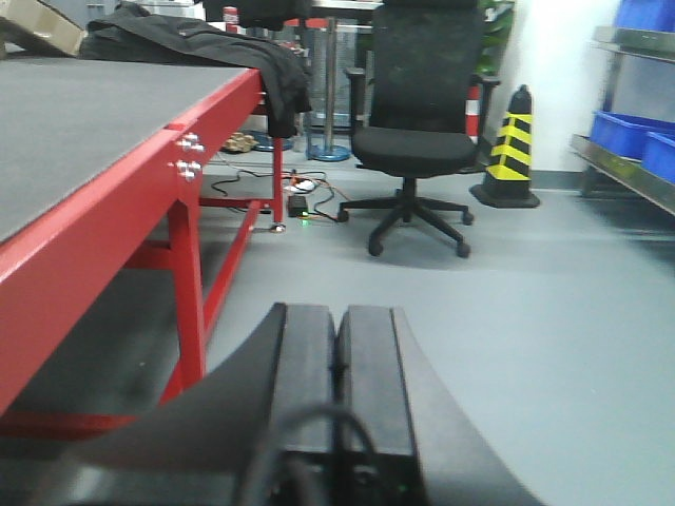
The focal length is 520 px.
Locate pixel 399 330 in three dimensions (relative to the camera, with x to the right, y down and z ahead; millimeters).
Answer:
(16, 21, 108)

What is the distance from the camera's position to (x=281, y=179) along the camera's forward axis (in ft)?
7.478

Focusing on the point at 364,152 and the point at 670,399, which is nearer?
the point at 670,399

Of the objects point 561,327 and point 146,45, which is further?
point 561,327

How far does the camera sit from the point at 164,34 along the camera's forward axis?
1577mm

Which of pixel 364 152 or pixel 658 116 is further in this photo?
pixel 658 116

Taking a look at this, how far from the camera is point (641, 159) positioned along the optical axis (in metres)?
2.351

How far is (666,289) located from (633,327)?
0.366 metres

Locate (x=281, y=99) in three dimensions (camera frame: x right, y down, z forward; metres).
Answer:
(-0.137, -0.412, 1.678)

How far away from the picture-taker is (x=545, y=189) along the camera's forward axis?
2.970 meters

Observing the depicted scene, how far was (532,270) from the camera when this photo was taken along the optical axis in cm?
209.1

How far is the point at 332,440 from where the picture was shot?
7.9 cm

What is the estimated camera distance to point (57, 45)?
4.945 ft

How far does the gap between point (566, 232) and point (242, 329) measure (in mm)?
1613

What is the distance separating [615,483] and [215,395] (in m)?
1.405

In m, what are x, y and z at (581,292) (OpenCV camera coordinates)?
(0.958, 0.242, 1.945)

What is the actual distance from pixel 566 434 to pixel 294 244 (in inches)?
50.06

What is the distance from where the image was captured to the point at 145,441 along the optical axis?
0.069 metres

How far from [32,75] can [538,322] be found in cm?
165.0

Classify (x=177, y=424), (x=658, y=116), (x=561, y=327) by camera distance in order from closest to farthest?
(x=177, y=424) < (x=561, y=327) < (x=658, y=116)

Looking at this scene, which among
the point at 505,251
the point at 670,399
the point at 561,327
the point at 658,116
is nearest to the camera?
the point at 670,399

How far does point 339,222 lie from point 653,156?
1360 millimetres

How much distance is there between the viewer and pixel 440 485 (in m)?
0.068
